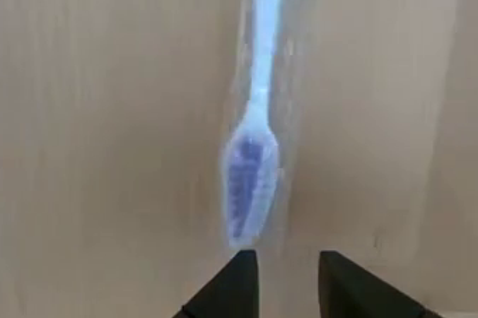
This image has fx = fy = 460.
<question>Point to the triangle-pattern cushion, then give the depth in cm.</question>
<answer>I can't see the triangle-pattern cushion here.</answer>
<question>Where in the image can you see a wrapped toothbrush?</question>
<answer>(255, 154)</answer>
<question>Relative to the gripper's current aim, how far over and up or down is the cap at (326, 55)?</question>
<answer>I can't spot any cap.</answer>
